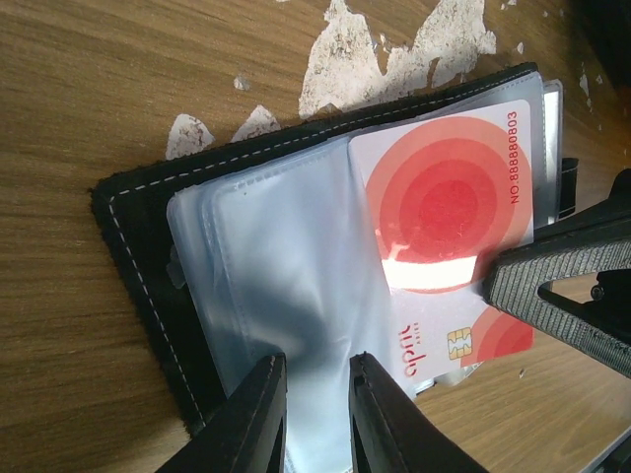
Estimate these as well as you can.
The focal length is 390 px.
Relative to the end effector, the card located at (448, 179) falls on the right.
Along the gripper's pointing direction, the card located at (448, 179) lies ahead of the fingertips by 4 centimetres.
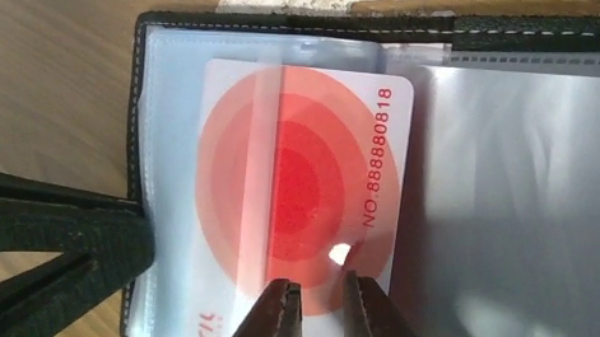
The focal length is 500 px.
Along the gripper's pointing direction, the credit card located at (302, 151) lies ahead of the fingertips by 2 centimetres.
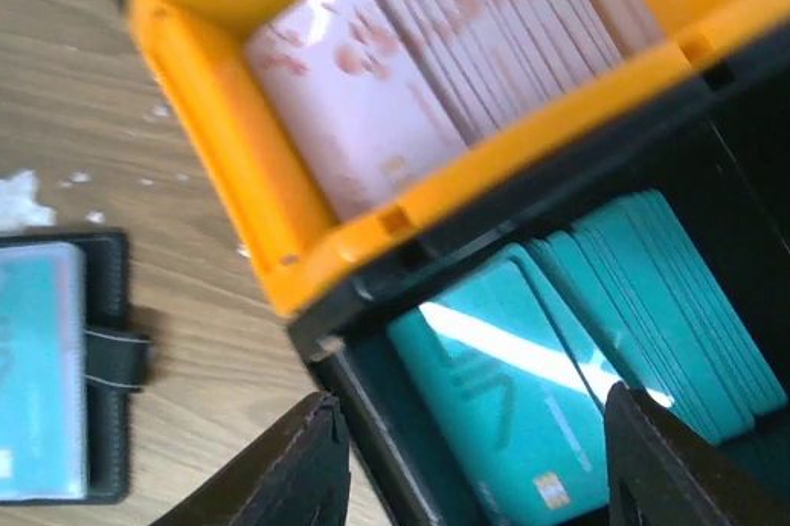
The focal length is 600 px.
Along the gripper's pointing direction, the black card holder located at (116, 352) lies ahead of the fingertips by 10 centimetres.
